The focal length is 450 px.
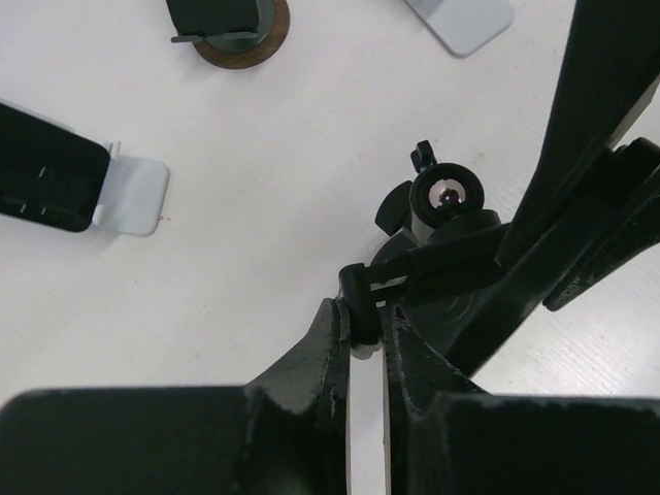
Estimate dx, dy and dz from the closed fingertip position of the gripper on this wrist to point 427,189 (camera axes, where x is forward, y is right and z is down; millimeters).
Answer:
(8, 21, -41)

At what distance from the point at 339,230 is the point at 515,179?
0.149 m

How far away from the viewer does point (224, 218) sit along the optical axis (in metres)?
0.387

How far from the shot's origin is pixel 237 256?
37.9 cm

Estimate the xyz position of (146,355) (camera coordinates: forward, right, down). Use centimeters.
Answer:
(37.7, -14.7, 8.7)

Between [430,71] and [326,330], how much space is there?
333 millimetres

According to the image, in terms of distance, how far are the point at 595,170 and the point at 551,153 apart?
0.011 meters

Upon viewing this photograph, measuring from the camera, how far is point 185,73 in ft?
1.371

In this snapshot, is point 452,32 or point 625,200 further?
point 452,32

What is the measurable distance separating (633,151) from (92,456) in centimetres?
10.6

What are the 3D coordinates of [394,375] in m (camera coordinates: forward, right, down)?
(0.082, 0.012, 0.024)

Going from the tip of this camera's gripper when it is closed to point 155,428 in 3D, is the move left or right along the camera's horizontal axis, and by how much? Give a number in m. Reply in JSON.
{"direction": "left", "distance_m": 0.026}

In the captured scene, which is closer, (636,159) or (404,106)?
(636,159)

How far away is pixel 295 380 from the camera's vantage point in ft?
0.265

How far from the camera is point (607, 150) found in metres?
0.088

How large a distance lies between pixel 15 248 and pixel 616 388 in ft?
1.662

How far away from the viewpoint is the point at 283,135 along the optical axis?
39.2 centimetres

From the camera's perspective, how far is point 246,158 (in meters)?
0.393

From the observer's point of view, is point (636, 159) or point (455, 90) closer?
point (636, 159)

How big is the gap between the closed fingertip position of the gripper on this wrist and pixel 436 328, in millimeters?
24

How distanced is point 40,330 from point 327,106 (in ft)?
1.003

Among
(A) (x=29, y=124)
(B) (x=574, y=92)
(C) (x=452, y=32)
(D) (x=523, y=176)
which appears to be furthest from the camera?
(C) (x=452, y=32)

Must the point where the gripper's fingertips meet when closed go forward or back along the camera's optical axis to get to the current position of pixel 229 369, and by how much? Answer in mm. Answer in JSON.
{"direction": "forward", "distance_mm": 215}

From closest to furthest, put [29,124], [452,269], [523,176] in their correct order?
[452,269] → [29,124] → [523,176]

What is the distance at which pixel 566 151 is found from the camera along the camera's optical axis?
8.8cm

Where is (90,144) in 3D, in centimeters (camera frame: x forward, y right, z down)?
(35.0, -17.7, -7.6)

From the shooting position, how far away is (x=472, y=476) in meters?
0.029
